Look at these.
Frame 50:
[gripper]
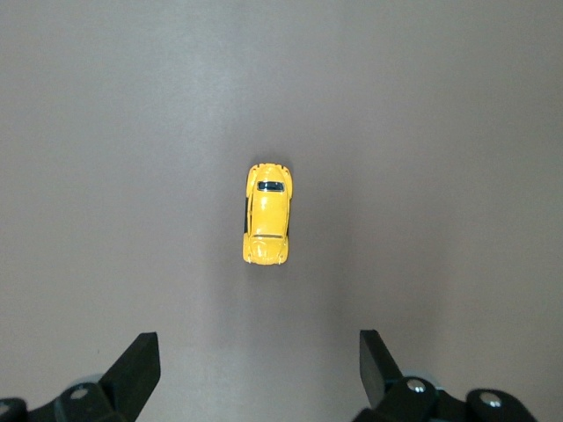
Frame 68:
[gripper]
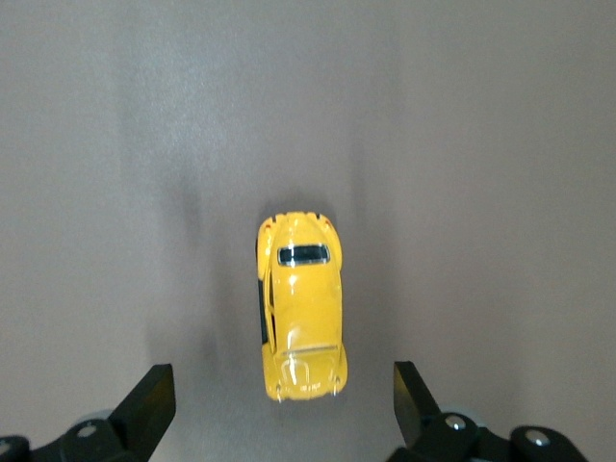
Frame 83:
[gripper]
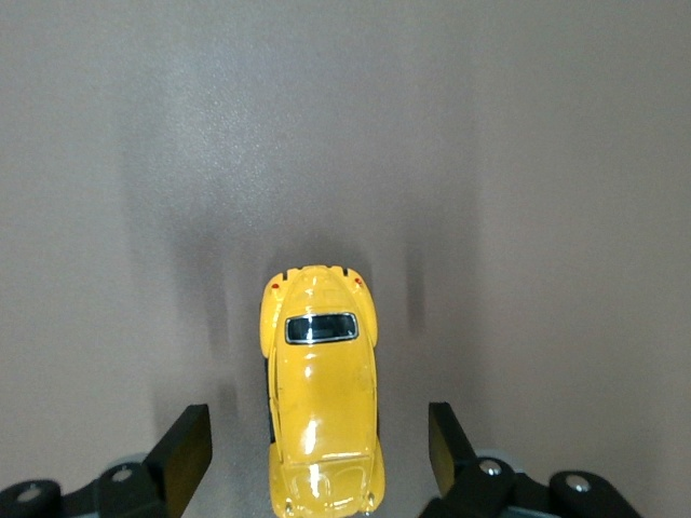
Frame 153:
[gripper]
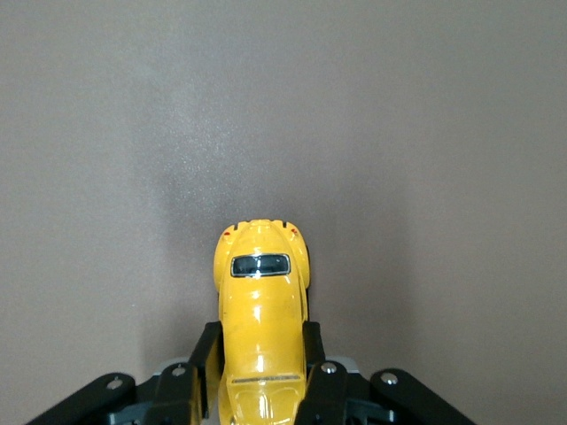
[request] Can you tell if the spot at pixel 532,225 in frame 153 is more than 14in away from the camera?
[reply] No
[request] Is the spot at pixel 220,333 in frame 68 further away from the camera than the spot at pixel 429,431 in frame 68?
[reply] Yes
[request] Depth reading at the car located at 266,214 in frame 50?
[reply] The camera is 13.4in from the car located at 266,214 in frame 50.
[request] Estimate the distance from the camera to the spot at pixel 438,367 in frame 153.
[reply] The spot at pixel 438,367 in frame 153 sits about 7.5in away.
